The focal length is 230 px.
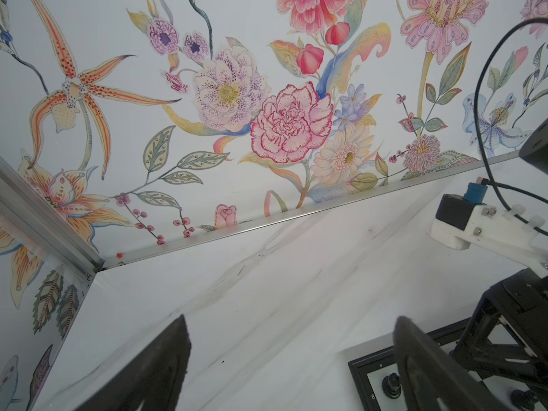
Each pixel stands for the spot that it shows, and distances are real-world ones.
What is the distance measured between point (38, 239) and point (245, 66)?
0.43m

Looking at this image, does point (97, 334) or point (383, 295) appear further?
point (97, 334)

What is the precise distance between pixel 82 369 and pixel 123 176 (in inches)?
10.46

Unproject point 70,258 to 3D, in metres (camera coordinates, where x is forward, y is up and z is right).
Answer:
(0.461, -0.091, -0.374)

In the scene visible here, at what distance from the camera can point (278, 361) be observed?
29.2cm

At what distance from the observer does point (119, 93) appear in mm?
346

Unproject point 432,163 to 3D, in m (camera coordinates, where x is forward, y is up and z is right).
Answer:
(0.513, 0.093, 0.374)

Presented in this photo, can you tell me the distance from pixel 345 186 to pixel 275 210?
164 millimetres

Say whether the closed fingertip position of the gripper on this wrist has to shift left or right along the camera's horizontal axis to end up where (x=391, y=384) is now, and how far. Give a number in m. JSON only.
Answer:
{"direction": "right", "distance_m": 0.113}

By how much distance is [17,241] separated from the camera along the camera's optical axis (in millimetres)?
396

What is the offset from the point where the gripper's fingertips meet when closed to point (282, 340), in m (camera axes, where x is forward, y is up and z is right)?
(0.215, -0.118, 0.006)

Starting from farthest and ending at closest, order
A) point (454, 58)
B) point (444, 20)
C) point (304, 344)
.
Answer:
1. point (454, 58)
2. point (444, 20)
3. point (304, 344)

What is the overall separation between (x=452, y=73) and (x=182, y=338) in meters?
0.57

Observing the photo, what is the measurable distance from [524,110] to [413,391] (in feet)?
2.31

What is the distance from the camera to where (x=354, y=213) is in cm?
44.5

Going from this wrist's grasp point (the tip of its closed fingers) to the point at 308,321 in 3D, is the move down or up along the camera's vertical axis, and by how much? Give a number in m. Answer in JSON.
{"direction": "down", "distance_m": 0.100}

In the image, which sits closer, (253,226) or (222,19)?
(222,19)

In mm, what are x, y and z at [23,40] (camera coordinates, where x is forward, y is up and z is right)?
(297, 185, -300)

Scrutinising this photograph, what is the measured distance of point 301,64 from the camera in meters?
0.36

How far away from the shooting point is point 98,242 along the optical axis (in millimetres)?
486

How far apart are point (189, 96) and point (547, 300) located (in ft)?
1.44

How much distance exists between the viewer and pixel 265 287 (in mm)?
370

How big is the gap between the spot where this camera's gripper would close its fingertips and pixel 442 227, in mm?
209

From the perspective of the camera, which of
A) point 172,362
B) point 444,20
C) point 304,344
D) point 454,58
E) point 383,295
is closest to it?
point 172,362

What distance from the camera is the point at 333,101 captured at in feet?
1.32

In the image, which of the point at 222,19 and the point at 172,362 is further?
the point at 222,19

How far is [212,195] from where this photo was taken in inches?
18.39
